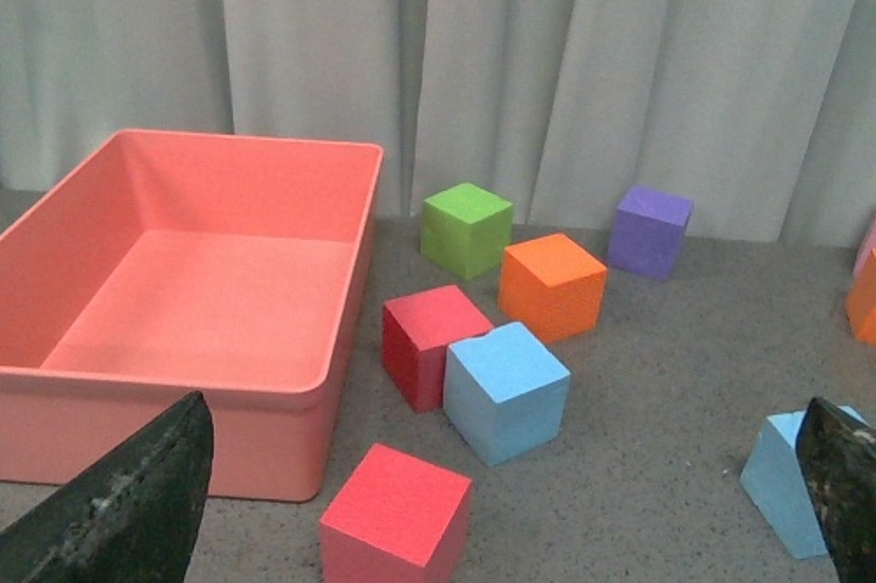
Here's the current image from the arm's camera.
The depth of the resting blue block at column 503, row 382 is 17 in.
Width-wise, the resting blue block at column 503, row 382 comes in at 3 in.
